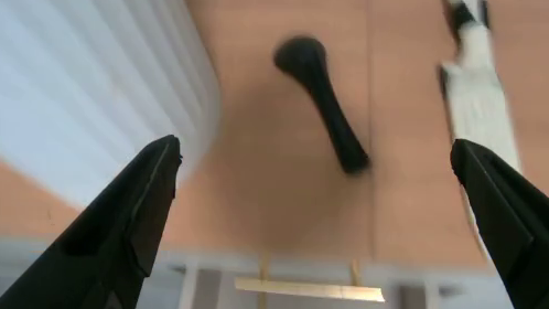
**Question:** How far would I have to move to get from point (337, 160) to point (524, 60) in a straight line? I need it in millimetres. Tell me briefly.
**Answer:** Somewhere around 191 millimeters.

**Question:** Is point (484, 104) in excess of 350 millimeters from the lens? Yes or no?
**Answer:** No

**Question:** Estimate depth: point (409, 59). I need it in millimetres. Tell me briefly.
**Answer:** About 312 millimeters.

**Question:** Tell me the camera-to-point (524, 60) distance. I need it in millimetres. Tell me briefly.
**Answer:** That's 300 millimeters.

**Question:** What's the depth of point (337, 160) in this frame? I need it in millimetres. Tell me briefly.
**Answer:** Point (337, 160) sits about 269 millimeters away.

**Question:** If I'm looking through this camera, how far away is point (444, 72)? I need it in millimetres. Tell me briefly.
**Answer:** It's roughly 291 millimeters from the lens.

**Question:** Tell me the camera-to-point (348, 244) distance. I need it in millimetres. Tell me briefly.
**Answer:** Approximately 239 millimeters.

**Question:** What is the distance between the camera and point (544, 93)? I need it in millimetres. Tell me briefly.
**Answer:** The camera is 282 millimeters from point (544, 93).

